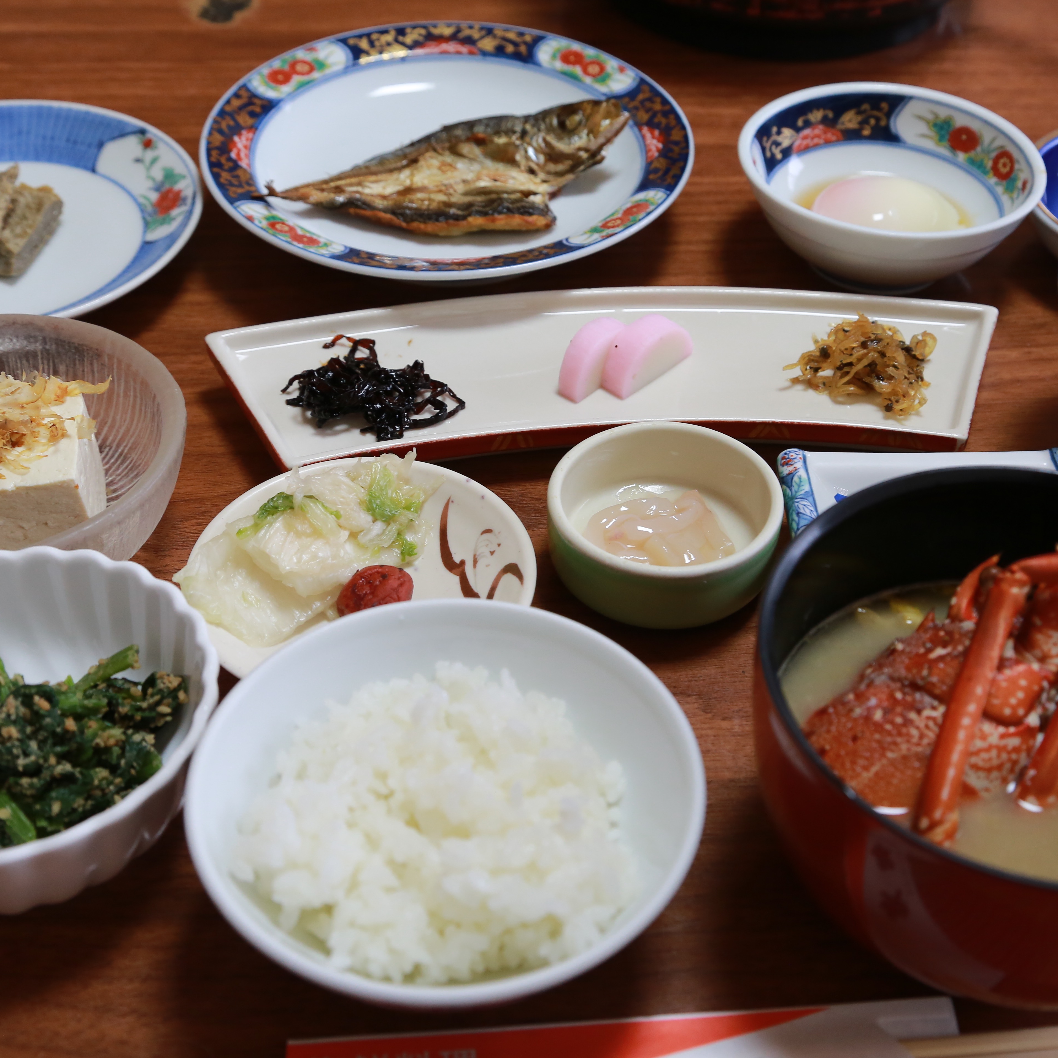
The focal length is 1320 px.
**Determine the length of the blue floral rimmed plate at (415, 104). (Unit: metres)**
0.19m

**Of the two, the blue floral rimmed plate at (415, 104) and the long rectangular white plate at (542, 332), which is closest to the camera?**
the long rectangular white plate

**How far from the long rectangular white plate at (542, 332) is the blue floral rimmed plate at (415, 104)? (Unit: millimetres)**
170mm

